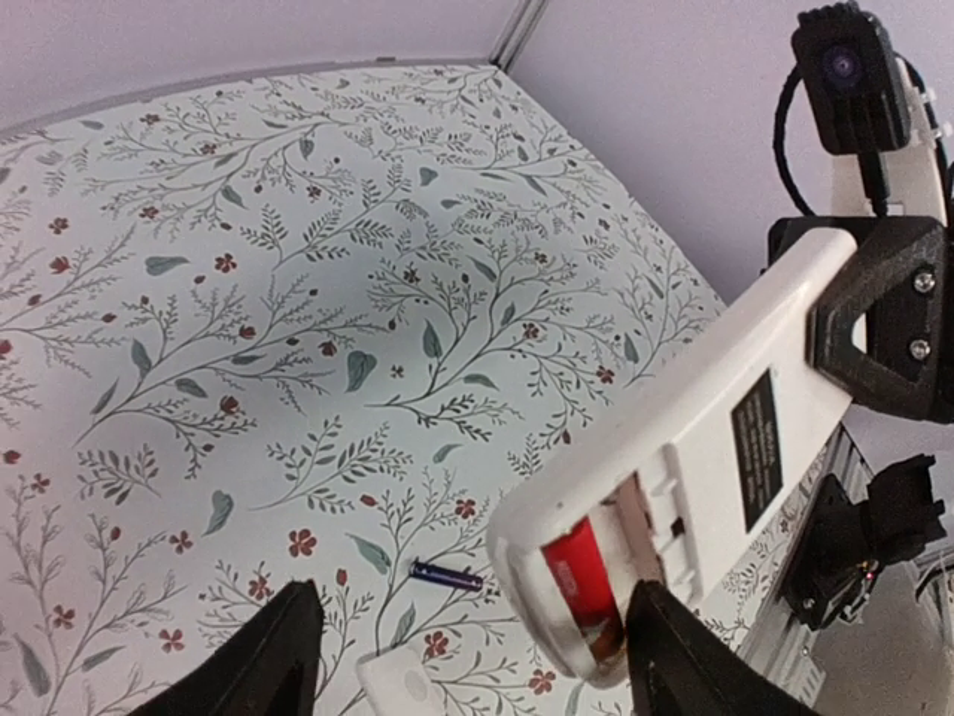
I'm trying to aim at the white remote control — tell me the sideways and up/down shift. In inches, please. 1.7 in to the left and 6.9 in down, then it's aligned.
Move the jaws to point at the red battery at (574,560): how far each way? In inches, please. 0.6 in to the right and 1.0 in up.
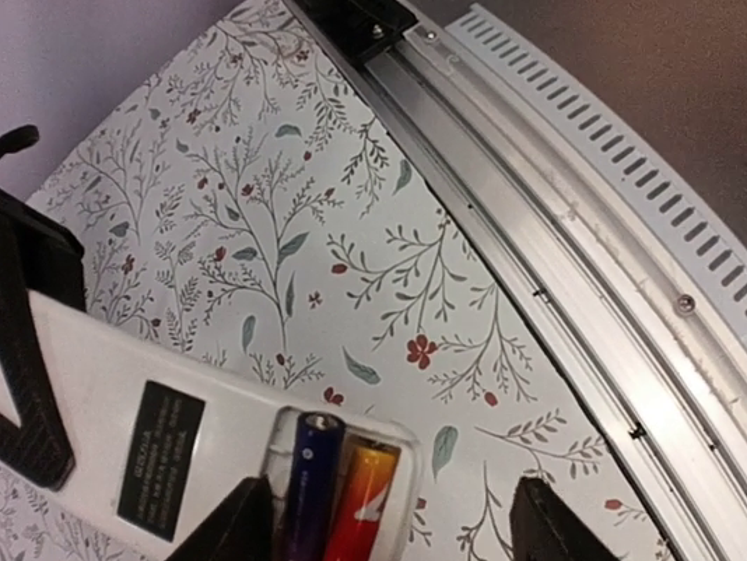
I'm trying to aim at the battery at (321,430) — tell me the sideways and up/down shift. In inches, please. 0.6 in to the left and 0.6 in up, then it's aligned.
